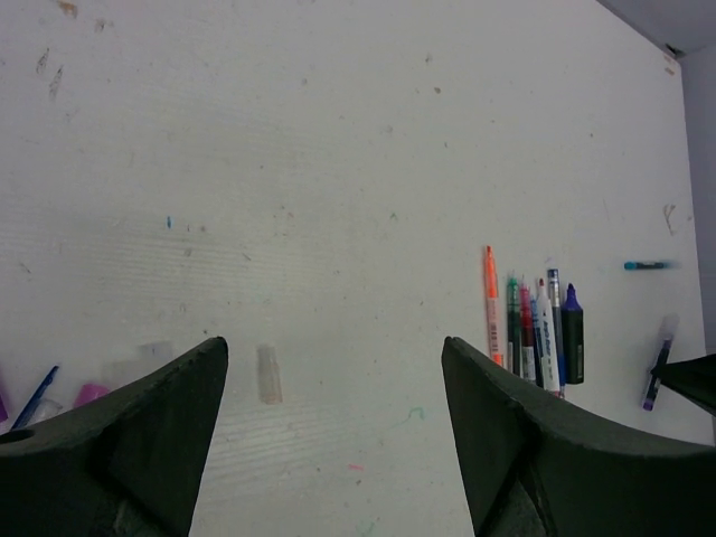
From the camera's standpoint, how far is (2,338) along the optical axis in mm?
195

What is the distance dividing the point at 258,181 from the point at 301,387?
0.13 meters

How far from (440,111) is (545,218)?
0.527 ft

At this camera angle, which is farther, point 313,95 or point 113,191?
point 313,95

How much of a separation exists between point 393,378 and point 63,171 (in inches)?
9.25

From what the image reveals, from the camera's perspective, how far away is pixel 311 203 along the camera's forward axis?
29.1 cm

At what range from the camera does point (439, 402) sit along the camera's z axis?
337 mm

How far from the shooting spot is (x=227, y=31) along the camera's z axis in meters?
0.27

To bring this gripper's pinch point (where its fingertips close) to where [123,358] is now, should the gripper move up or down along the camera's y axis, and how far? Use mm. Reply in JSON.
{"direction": "down", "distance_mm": 20}

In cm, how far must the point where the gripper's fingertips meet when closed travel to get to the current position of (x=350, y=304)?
15.2

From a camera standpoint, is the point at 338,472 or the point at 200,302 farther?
the point at 338,472

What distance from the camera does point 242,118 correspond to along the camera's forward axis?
26.9cm

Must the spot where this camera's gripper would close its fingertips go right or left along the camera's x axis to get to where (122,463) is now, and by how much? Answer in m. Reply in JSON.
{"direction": "left", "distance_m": 0.036}

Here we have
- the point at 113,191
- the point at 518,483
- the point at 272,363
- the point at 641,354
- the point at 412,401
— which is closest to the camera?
the point at 518,483

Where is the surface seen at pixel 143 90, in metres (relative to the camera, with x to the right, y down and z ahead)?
(-0.122, -0.100, 0.238)

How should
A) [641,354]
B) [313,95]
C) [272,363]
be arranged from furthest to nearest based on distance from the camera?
1. [641,354]
2. [313,95]
3. [272,363]

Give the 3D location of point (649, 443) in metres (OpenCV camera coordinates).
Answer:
(0.042, 0.026, 0.064)

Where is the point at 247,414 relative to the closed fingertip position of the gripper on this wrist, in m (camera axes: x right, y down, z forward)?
(-0.060, 0.059, 0.106)

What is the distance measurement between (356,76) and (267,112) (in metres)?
0.08

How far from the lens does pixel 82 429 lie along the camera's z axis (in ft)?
0.24

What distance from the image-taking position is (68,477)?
6.4 cm

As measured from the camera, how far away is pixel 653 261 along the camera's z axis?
0.57 meters

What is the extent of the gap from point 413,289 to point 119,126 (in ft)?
0.71

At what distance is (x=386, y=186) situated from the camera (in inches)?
12.91

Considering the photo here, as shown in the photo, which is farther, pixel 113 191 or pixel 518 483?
pixel 113 191

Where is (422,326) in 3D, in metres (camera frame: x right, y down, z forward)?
(0.044, 0.041, 0.335)

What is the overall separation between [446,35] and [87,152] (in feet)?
1.00
